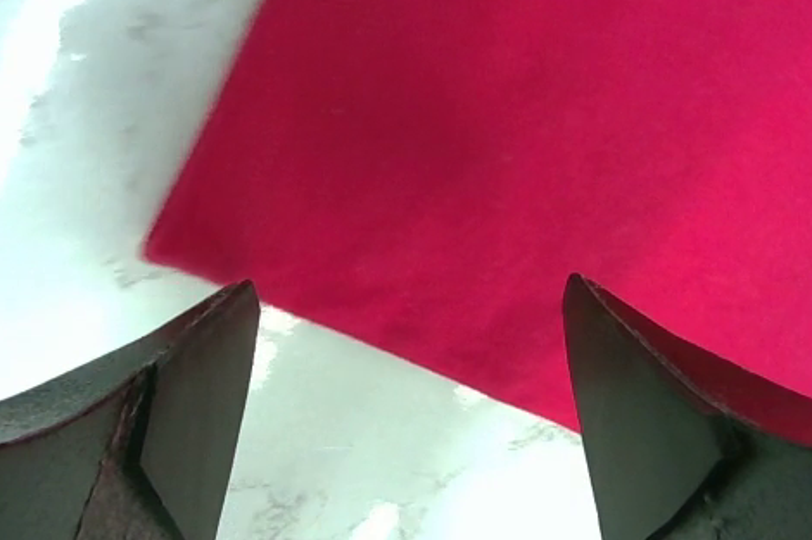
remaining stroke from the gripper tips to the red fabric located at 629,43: 6.1 cm
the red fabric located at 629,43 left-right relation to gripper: right
